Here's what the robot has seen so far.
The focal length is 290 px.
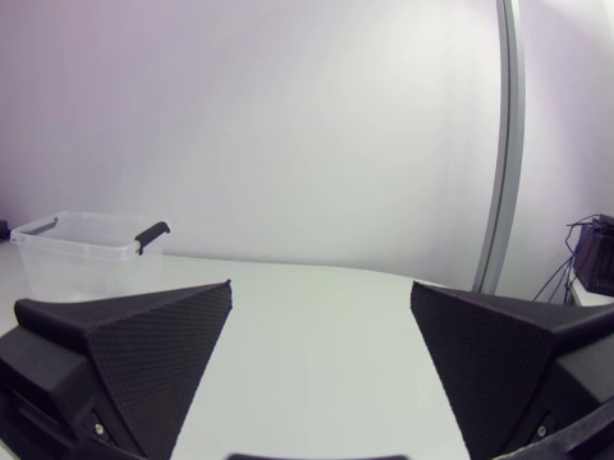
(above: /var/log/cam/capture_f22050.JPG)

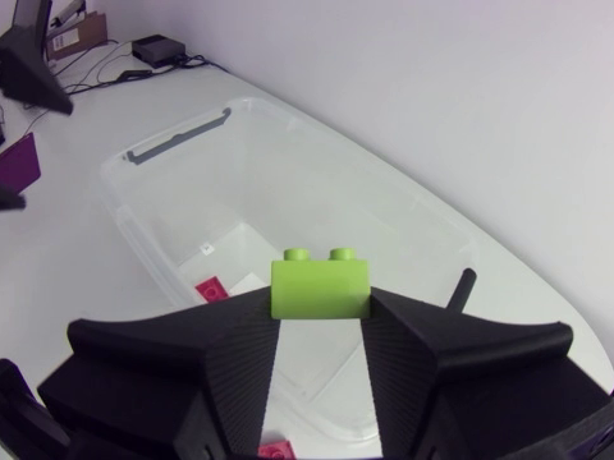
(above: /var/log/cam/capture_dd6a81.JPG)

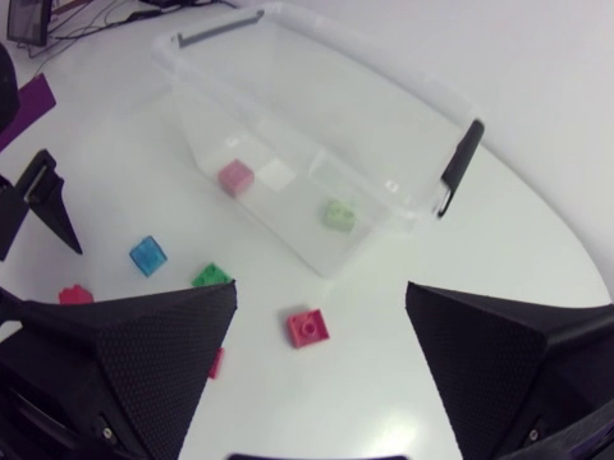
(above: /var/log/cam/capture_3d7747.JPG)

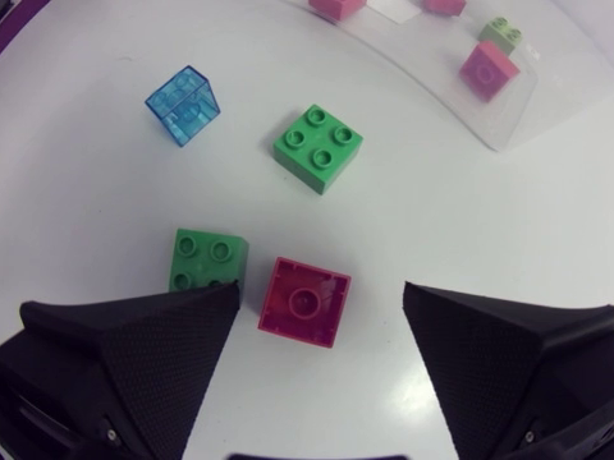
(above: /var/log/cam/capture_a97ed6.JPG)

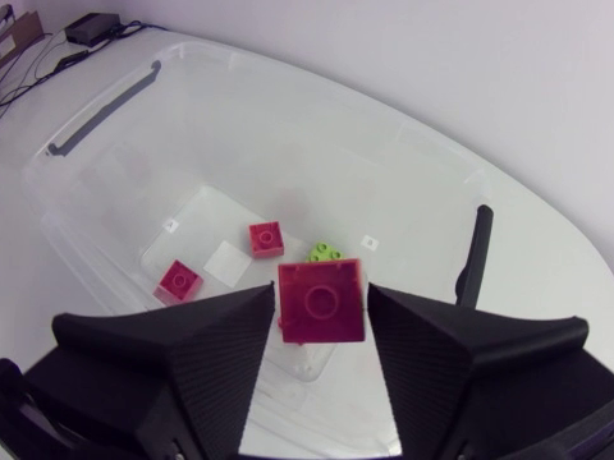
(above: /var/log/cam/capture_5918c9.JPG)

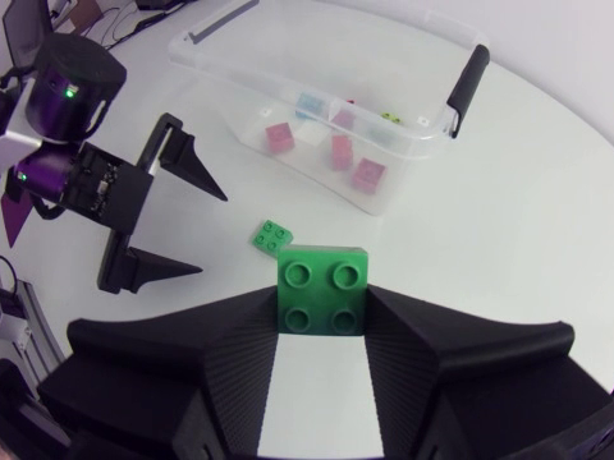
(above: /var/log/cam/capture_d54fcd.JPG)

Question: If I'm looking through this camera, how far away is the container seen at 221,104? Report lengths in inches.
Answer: About 12.1 in from the camera.

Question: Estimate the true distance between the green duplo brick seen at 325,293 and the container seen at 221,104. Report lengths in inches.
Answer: roughly 11.4 in

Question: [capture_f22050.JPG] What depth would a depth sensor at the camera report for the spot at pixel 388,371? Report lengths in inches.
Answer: Looks like 15.7 in.

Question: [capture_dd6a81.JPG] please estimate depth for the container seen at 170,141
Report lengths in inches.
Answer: Close to 9.7 in.

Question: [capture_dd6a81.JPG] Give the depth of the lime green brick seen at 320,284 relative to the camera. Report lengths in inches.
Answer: I'd estimate 3.5 in.

